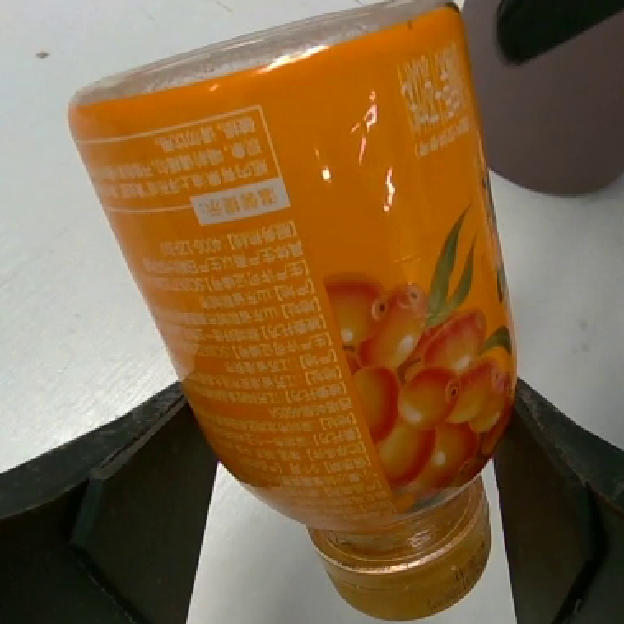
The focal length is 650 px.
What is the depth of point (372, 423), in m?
0.098
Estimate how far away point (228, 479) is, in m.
0.314
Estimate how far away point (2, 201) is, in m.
0.346
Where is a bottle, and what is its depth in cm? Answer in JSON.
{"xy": [290, 185], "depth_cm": 8.1}
